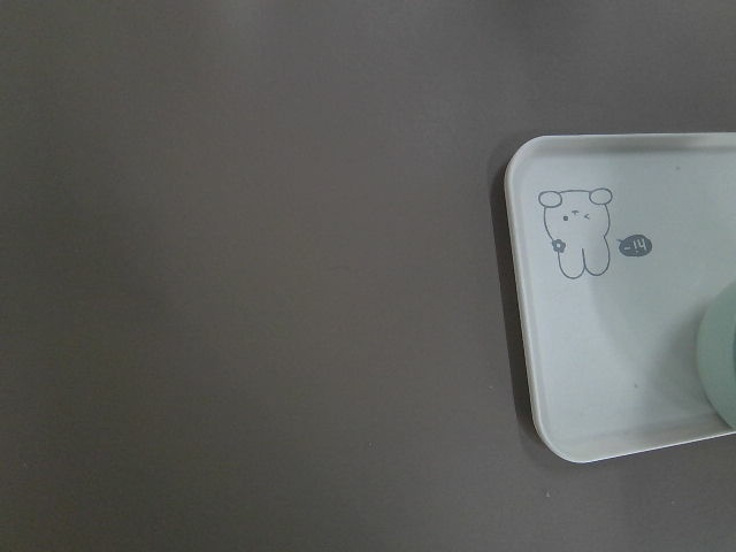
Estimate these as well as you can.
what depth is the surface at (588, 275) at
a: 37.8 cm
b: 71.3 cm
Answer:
a
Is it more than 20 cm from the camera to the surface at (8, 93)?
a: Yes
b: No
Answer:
a
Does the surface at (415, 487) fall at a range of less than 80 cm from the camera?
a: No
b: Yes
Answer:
b
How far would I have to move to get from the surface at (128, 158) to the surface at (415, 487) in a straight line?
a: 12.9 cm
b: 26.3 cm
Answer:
b
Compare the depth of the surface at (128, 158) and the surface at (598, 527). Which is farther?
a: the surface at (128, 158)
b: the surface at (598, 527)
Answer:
b
